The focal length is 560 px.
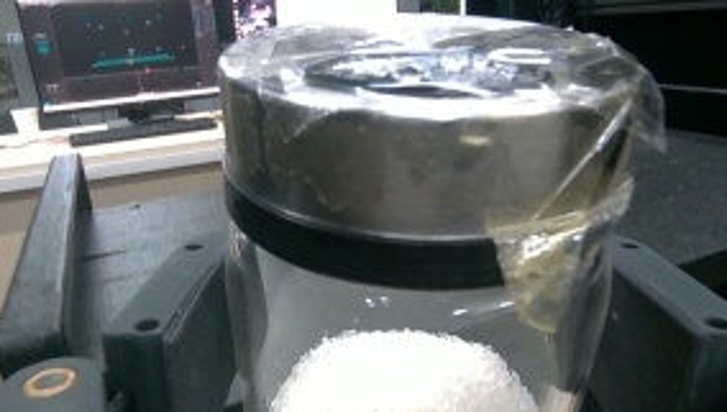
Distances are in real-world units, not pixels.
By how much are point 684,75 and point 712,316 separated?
1217 millimetres

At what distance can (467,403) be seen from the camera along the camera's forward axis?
0.070m

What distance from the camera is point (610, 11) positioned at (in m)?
1.195

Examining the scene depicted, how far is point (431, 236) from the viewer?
0.060m

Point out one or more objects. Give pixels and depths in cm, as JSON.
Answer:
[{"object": "metal lid", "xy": [421, 136], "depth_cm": 5.6}]

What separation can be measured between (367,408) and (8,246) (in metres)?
1.568

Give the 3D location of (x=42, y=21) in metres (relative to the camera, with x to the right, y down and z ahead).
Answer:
(-0.903, -0.517, 1.569)

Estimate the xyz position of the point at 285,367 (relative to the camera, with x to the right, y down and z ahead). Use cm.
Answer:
(-1.1, 2.2, 7.5)

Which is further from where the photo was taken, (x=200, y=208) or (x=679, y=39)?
(x=679, y=39)

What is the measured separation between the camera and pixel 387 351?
0.069m

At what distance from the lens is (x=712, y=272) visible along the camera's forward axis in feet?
0.641

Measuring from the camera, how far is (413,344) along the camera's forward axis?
6.8 cm

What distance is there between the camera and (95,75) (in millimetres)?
1658

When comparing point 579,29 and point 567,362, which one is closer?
point 567,362

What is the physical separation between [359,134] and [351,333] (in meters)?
0.026

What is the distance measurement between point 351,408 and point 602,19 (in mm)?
1331

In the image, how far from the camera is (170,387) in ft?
0.234

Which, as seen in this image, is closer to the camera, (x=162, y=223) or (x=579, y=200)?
(x=579, y=200)
